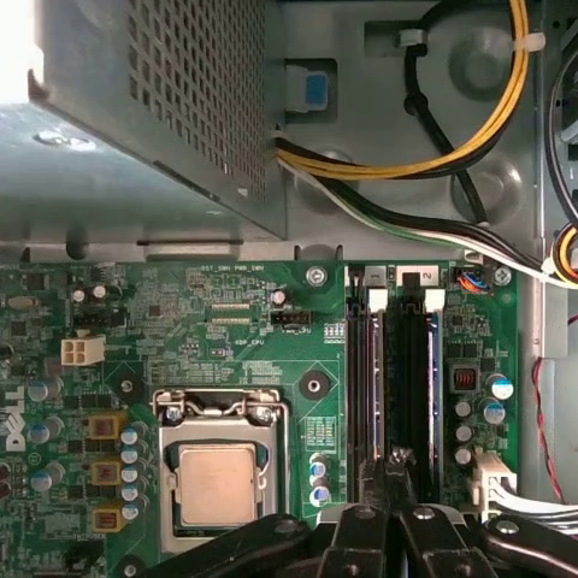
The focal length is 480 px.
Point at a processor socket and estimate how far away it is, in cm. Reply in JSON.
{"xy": [216, 482], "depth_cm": 18.4}
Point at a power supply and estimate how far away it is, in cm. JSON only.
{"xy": [151, 95], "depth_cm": 7.2}
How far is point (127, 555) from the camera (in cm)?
19.0
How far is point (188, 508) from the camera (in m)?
0.185
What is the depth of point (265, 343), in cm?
18.8
